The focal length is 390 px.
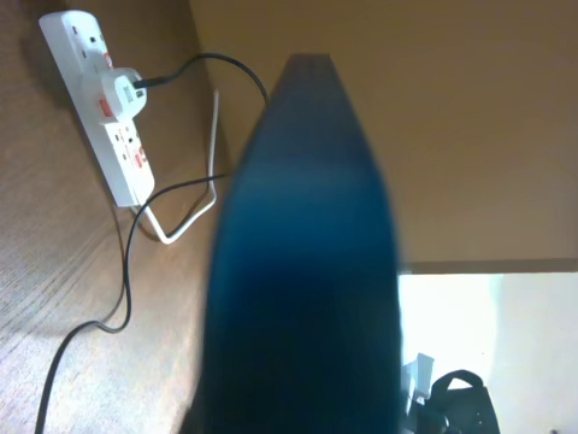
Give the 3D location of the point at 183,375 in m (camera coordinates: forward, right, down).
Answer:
(0.594, -0.157, 0.238)

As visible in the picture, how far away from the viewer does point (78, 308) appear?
0.40 metres

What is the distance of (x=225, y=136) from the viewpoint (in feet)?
2.82

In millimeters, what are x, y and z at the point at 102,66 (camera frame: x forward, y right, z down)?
(424, -197, -159)

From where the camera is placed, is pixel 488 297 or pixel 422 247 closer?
pixel 422 247

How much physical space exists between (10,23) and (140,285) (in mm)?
302

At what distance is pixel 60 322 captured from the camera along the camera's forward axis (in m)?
0.37

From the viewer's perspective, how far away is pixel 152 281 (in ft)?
1.74

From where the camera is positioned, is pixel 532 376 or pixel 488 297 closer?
pixel 488 297

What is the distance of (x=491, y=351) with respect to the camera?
318.1 cm

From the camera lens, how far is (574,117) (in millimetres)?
699

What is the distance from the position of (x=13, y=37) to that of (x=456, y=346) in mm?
3532

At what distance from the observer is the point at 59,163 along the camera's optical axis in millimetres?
390

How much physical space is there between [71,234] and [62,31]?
194 mm

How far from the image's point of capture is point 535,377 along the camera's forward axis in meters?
3.23

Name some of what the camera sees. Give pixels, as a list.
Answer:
- phone (305, 241)

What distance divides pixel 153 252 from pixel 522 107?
0.69 metres

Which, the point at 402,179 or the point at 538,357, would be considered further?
the point at 538,357
